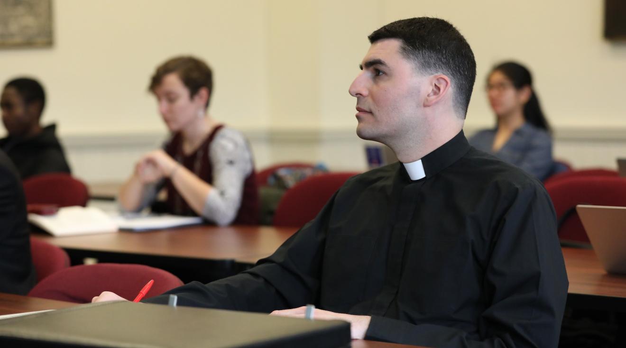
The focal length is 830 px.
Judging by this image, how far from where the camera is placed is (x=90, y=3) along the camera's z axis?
5570mm

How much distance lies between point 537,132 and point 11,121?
3014 millimetres

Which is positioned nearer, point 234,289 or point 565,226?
point 234,289

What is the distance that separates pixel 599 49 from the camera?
5195mm

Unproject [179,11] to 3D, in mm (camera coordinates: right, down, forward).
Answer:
(-956, -1168, 5957)

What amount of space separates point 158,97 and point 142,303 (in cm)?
248

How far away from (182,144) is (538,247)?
7.82ft

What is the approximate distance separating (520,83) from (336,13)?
5.42ft

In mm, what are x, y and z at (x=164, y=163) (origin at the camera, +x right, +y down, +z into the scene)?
(-607, -44, 3396)

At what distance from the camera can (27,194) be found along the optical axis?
3.99 meters

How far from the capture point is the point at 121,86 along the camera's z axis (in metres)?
5.74

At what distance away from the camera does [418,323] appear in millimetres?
1593

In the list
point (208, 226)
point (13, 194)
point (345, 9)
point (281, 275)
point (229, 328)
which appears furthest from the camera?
point (345, 9)

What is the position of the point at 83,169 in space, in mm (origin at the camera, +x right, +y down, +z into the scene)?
(-1552, -27, 5598)

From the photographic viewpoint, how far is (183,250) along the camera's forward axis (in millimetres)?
2594

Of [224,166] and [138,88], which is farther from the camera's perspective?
[138,88]

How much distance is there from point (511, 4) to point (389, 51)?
4071 mm

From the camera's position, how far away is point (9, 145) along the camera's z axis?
4691 mm

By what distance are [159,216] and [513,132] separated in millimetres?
2365

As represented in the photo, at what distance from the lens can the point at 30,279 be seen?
2.42m

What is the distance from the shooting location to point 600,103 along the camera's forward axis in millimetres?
5207

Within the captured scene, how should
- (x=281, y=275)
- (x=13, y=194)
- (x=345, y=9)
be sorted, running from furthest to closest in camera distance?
1. (x=345, y=9)
2. (x=13, y=194)
3. (x=281, y=275)
